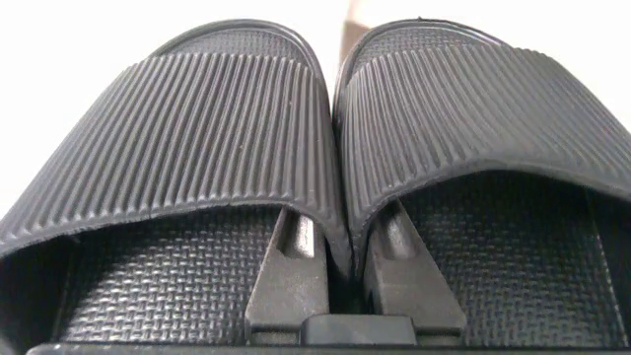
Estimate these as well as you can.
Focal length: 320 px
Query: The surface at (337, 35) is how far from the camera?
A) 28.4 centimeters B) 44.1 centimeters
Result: B) 44.1 centimeters
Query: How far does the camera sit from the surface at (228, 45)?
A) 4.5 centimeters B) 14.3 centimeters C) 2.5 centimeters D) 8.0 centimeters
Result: B) 14.3 centimeters
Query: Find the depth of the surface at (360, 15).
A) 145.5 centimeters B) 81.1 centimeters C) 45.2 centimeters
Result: C) 45.2 centimeters
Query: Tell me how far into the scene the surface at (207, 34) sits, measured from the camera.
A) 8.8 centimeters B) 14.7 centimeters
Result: B) 14.7 centimeters
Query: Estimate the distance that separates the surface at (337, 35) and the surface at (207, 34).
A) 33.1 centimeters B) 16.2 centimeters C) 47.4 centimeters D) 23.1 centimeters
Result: A) 33.1 centimeters
